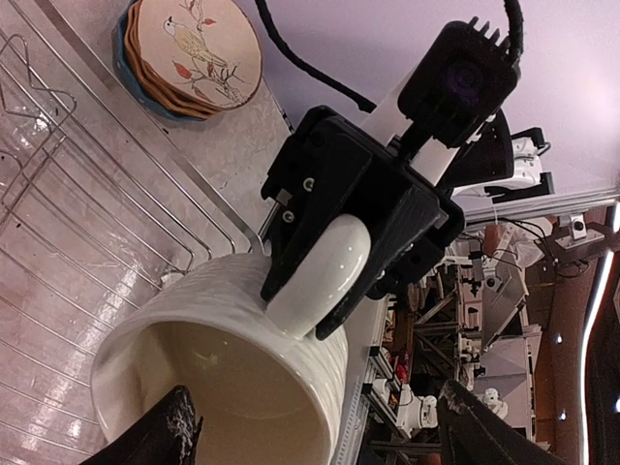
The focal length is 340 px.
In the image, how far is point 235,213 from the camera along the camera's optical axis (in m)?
0.488

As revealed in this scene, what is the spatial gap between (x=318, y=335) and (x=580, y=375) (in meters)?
5.595

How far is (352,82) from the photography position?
64.5 centimetres

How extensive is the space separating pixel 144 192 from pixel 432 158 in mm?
308

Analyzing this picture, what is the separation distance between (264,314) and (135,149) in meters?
0.321

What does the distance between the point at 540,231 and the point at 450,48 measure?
82.2 cm

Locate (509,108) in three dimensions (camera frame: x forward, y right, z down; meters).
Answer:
(0.575, 0.396, -0.250)

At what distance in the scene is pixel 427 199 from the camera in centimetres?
14.6

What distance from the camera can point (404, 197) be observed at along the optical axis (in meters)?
0.141

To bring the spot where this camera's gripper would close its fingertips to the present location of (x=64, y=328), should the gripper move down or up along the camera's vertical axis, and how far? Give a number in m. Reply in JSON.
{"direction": "down", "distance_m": 0.035}

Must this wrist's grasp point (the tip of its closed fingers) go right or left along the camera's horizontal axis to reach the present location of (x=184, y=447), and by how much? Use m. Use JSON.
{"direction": "left", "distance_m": 0.034}

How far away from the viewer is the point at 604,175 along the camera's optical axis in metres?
0.587

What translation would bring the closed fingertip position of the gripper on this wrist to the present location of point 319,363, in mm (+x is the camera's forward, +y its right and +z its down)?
(9, 1, -9)

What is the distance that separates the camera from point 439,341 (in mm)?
3348

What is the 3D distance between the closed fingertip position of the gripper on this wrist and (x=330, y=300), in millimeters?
32

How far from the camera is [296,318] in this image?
0.102 metres

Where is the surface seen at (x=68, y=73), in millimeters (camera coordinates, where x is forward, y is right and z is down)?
(263, -250, -165)

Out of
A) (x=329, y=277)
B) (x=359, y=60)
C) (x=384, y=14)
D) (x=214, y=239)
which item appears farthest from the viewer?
(x=359, y=60)

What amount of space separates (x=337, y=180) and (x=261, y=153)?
0.452 metres

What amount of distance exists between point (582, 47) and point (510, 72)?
0.629m

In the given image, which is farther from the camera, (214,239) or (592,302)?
(592,302)

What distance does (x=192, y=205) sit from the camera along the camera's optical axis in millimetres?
414

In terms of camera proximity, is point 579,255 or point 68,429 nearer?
point 68,429

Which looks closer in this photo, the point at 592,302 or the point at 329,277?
the point at 329,277

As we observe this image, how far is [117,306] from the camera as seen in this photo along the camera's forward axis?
0.299m

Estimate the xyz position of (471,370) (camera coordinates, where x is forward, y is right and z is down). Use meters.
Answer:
(3.089, 1.659, 1.421)

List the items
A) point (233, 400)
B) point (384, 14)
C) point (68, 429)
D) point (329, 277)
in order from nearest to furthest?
point (329, 277) → point (233, 400) → point (68, 429) → point (384, 14)
